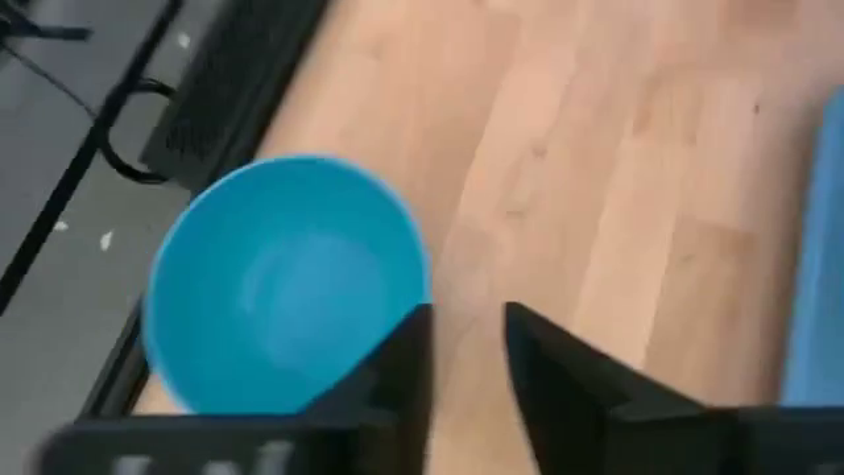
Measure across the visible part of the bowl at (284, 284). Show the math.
Physical span: about 14.2 cm
Opposite edges: (164, 380), (385, 187)
Span in the image = sqrt((385 - 164)^2 + (380 - 187)^2) = 293 px
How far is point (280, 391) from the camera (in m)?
0.241
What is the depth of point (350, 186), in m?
0.239
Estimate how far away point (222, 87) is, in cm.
30.8
